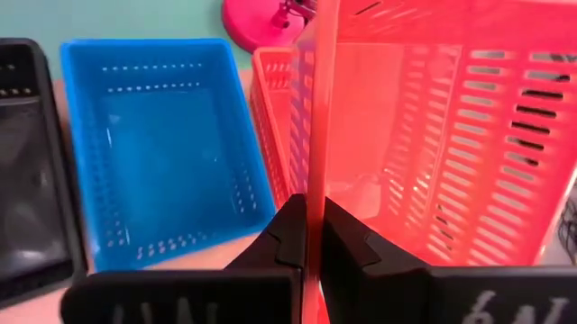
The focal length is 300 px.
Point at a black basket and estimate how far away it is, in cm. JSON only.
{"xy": [42, 261], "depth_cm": 21.0}
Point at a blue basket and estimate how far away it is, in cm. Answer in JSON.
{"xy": [177, 197], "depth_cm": 25.2}
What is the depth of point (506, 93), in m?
0.170
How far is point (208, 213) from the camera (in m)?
0.255
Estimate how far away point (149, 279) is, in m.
0.035
